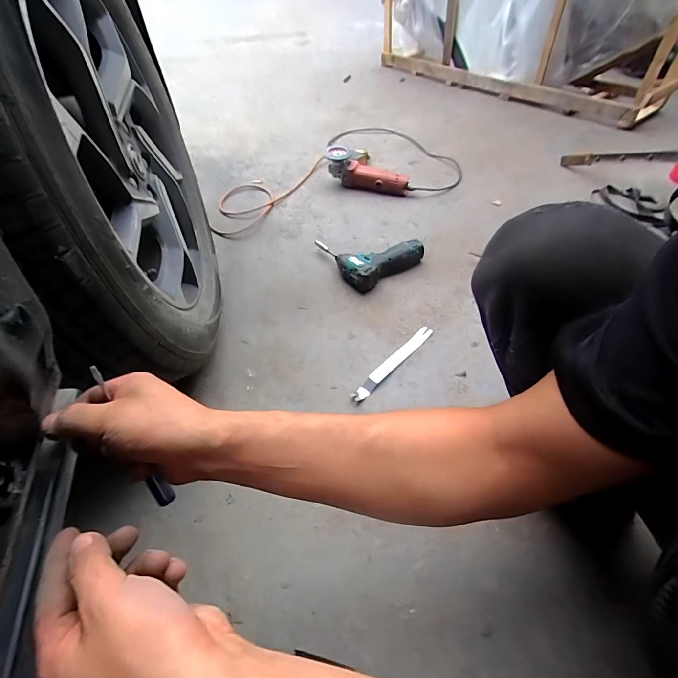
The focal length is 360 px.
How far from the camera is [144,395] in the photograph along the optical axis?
0.255m

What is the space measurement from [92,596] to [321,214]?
102.5 cm

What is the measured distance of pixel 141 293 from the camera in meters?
0.407

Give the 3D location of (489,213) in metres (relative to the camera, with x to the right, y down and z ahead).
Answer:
(0.446, -0.373, 1.061)

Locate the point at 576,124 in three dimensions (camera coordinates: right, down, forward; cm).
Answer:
(92.0, -83.2, 138.8)

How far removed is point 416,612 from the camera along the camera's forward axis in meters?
0.474

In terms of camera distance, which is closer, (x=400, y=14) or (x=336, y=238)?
(x=336, y=238)

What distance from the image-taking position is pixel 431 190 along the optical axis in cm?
110.5

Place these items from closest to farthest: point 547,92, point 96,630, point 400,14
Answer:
point 96,630 → point 547,92 → point 400,14

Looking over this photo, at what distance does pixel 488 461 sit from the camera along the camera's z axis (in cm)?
27.1

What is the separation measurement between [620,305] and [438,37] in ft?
6.901

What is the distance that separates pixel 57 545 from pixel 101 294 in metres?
0.222

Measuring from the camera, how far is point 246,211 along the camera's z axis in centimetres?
109.5

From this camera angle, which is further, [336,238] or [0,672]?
[336,238]

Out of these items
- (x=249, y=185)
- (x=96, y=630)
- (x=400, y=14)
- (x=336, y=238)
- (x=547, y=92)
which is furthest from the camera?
(x=400, y=14)

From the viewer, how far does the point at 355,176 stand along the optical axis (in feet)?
3.608

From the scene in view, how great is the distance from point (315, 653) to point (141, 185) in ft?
2.345

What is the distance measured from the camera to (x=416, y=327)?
77.8 centimetres

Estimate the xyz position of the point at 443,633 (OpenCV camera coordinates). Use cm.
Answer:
(13.3, 37.6, 46.1)

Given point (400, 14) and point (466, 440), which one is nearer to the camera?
point (466, 440)

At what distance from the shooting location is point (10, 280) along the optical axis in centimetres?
22.7

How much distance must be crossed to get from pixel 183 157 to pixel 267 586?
0.850m

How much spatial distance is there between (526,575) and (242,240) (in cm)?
94.9
